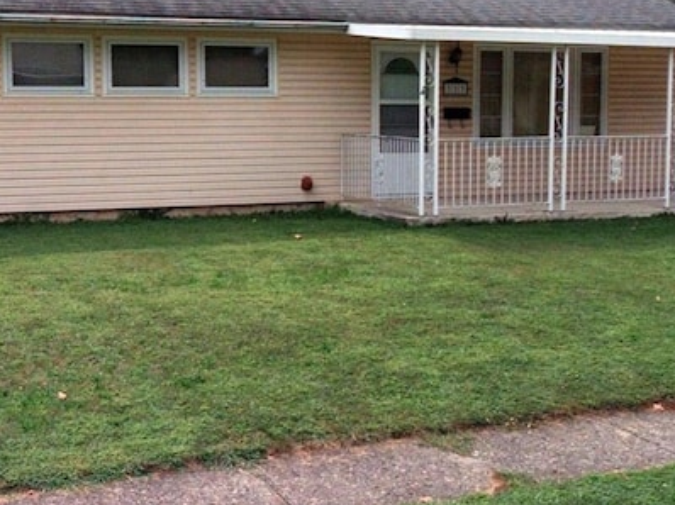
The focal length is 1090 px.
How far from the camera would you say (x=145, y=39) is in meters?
13.4

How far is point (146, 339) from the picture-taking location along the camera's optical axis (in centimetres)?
708

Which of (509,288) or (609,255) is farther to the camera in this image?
(609,255)

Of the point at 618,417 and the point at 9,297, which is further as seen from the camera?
the point at 9,297

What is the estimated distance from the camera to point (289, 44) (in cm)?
1417

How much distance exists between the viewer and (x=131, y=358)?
22.0 feet

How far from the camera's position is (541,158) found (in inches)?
609

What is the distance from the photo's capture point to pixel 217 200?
13974 mm

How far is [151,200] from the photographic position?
44.7 feet

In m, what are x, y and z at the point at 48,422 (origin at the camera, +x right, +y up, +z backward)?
(-1.49, -0.88, -5.57)

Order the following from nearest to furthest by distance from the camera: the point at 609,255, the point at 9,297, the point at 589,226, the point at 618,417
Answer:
the point at 618,417, the point at 9,297, the point at 609,255, the point at 589,226

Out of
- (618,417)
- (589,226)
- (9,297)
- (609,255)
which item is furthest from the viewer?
(589,226)

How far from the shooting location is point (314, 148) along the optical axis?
14506 millimetres

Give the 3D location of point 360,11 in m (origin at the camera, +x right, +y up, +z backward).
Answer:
(0.30, 3.18, -14.35)

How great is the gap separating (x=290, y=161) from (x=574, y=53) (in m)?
4.63

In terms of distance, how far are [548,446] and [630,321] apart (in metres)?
2.69

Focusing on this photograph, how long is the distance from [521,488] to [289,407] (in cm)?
152

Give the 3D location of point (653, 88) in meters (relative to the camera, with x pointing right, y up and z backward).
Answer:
(4.78, 2.47, -16.51)

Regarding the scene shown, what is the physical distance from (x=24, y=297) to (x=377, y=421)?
3.71 metres

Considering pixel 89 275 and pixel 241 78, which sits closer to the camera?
pixel 89 275

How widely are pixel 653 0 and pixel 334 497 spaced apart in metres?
14.2

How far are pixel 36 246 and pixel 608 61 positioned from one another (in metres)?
9.13

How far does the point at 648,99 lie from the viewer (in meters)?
16.5
